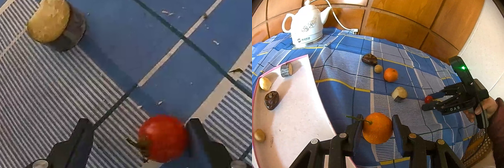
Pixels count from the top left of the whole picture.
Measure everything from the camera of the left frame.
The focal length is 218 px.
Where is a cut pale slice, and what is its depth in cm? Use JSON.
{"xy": [55, 23], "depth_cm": 12.6}
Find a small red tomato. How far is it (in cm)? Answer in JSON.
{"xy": [163, 138], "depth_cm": 10.5}
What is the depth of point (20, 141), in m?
0.13
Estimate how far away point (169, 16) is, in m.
0.14
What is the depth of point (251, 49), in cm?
13.2
